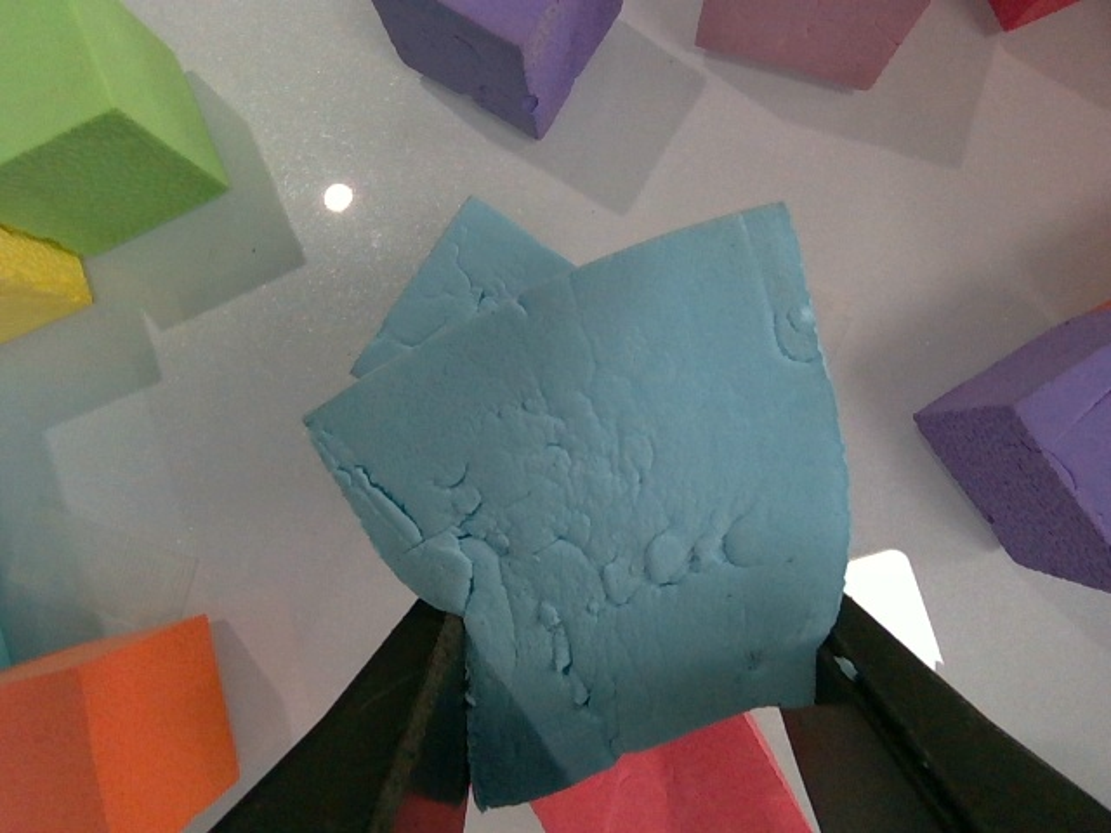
Estimate how far from the lens the held block is. (Unit: inches) A rough figure will do.
3 in
The held block width? (Unit: inches) A rough figure will do.
2 in
